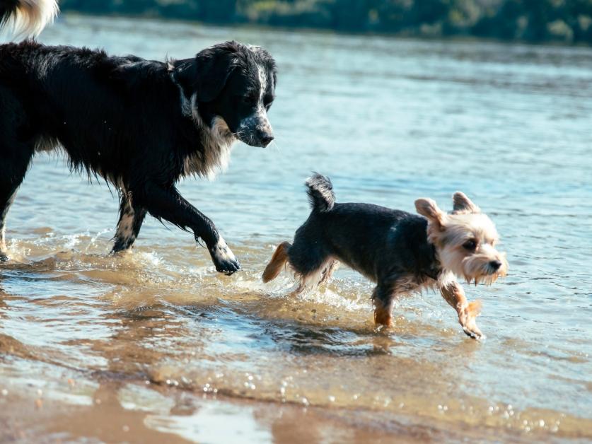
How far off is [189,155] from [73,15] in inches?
2064

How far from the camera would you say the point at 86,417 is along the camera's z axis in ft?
12.4

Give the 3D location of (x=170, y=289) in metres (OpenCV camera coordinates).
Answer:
(-0.85, 0.46, 6.22)

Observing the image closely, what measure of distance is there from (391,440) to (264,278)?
274 centimetres

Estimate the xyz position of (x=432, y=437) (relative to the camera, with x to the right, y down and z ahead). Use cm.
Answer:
(59, 93, 401)

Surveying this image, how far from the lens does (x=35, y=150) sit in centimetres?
676

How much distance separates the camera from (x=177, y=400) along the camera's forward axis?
4.14m

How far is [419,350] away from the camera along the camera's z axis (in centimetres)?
528

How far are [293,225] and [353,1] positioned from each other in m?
58.7

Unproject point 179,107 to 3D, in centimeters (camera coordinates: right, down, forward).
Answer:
(-82, -80, 643)

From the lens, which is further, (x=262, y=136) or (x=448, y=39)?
(x=448, y=39)

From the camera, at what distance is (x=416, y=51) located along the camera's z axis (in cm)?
4072

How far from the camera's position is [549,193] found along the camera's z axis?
10.5 metres

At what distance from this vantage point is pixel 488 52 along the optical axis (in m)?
42.7

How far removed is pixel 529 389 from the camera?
15.3 ft

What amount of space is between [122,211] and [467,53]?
35583 millimetres

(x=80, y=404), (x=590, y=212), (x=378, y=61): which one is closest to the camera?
(x=80, y=404)

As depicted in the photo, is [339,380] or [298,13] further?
[298,13]

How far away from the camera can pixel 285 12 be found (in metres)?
64.7

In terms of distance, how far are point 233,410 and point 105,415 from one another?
589mm

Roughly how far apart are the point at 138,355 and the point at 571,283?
142 inches

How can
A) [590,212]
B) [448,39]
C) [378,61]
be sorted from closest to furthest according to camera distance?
1. [590,212]
2. [378,61]
3. [448,39]

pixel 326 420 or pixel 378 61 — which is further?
pixel 378 61
